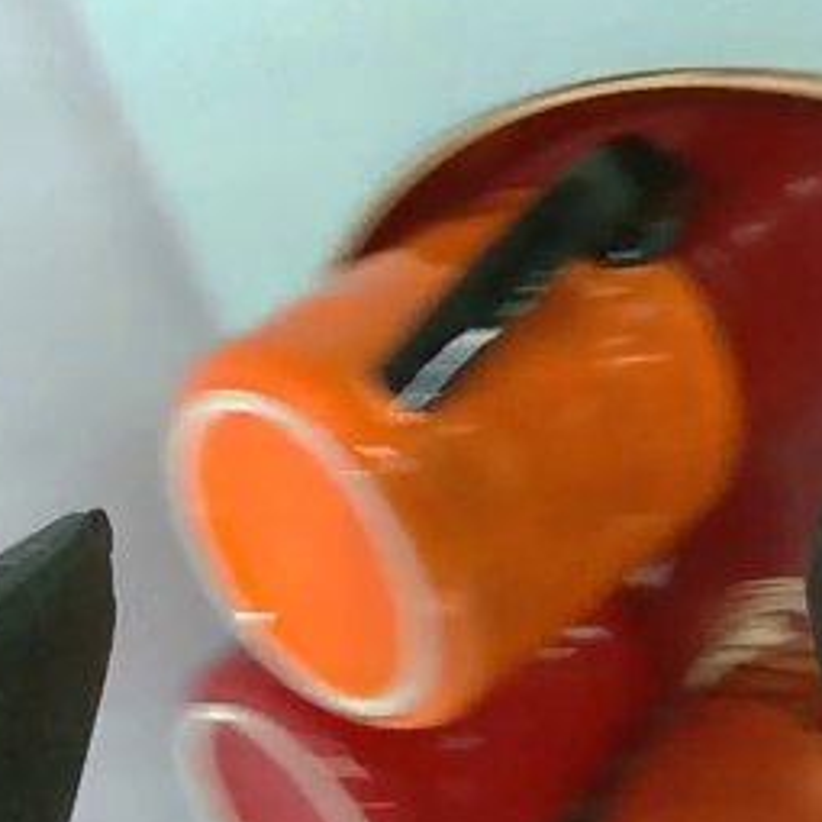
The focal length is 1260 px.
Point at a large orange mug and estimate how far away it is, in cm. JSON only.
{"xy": [436, 459], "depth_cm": 21.0}
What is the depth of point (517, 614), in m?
0.219
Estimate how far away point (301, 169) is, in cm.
32.5
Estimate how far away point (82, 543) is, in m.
0.136
